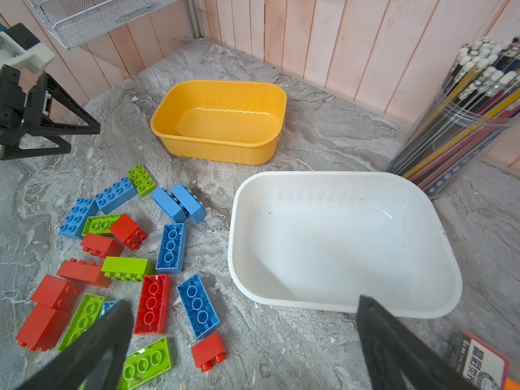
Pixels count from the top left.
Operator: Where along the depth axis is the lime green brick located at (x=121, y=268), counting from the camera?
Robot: 31.1 cm.
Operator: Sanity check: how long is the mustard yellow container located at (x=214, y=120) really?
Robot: 25.1 cm.
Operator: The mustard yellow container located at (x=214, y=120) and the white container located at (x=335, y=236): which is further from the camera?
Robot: The mustard yellow container.
